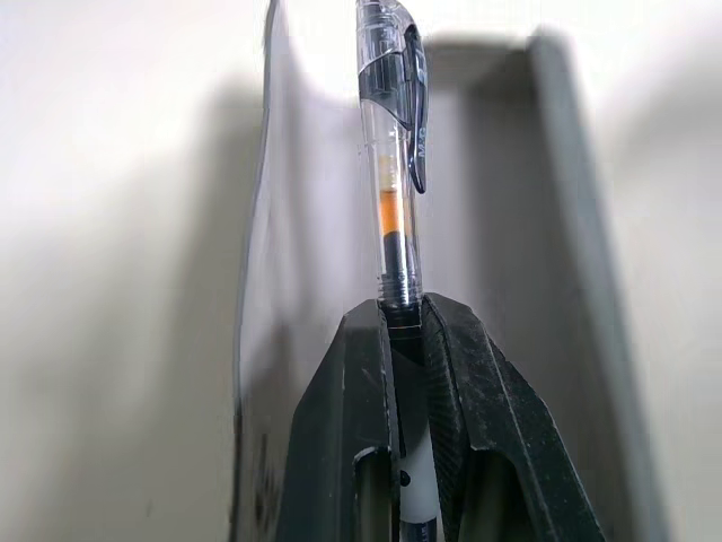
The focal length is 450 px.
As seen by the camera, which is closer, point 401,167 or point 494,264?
point 401,167

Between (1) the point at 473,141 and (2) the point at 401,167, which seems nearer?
(2) the point at 401,167

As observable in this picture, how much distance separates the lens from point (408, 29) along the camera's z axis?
10.9cm

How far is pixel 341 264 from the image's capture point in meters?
0.152

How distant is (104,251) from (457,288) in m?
0.130

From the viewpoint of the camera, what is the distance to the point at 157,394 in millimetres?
141

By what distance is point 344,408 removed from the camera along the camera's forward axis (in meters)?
0.064

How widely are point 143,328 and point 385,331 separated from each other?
0.106m

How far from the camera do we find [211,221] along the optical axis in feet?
0.546

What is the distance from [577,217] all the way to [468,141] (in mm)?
49

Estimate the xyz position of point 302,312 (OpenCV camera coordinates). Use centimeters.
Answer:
(-1.9, 1.3, 14.0)

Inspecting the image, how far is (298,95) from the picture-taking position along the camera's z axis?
0.174 meters

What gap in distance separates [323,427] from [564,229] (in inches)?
4.87

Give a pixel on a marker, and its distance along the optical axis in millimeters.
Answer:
(392,168), 103 millimeters

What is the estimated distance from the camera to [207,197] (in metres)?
0.171

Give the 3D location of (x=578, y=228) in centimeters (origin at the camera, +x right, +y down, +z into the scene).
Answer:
(7.5, -1.5, 15.3)

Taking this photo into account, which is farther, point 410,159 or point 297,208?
point 297,208

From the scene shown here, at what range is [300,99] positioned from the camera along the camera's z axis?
17.4 cm
